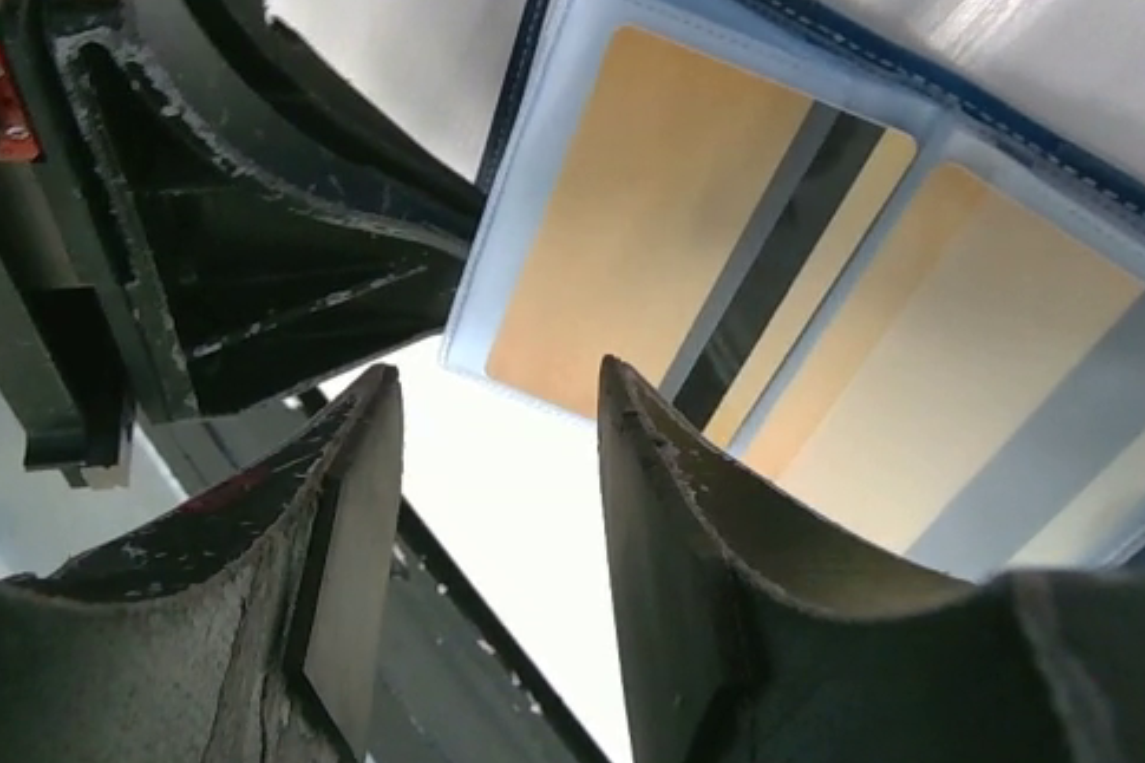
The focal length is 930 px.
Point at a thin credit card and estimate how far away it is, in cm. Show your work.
Location: (716, 199)
Opposite edges: (550, 197), (819, 302)
Size in the image = √((819 - 550)² + (302 - 197)²) = 289 px
Real size ≈ 5.3 cm
Distance from the camera = focal length · real size / size in the image = 930 · 5.3 / 289 = 17.1 cm
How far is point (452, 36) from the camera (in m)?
0.220
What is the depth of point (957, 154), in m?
0.147
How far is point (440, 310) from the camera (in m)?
0.196
